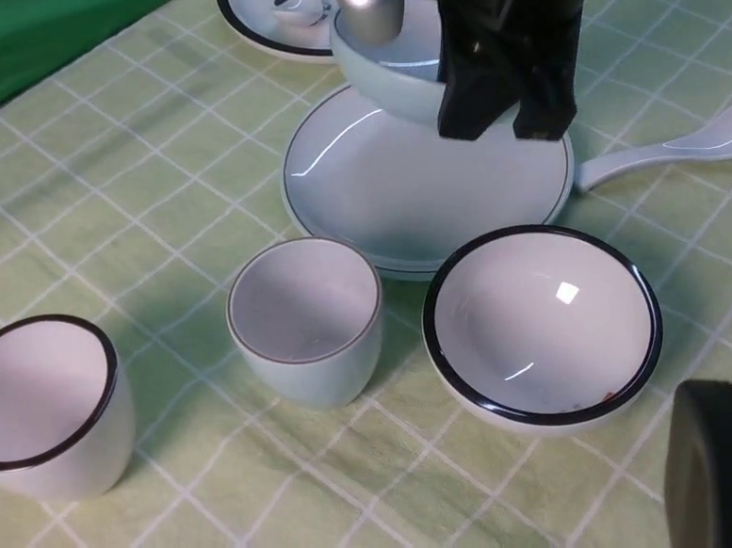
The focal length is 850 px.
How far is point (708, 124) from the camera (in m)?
0.548
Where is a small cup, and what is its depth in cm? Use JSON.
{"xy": [35, 398], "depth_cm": 39.9}
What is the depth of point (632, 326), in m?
0.408
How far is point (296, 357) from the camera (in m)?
0.446
